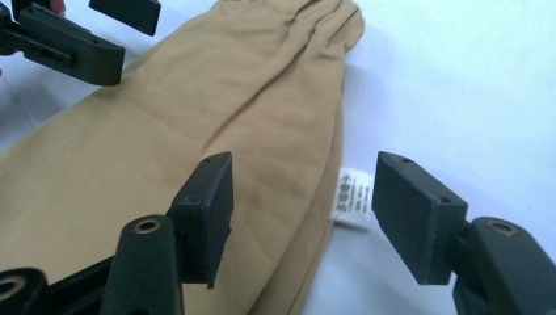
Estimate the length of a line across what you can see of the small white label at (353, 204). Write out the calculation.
True size: about 2.5 cm
Edge pixels: (350, 226), (359, 170)
Size in pixels = sqrt((359 - 350)^2 + (226 - 170)^2) = 57 px
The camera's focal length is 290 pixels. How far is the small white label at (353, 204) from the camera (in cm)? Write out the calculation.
Depth = focal length * true size / size in pixels = 290 * 2.5 / 57 = 12.7 cm
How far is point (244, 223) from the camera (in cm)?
11.5
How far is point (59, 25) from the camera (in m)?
0.162
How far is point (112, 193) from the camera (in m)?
0.152
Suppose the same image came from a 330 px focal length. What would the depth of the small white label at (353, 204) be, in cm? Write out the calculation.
Depth = focal length * true size / size in pixels = 330 * 2.5 / 57 = 14.5 cm
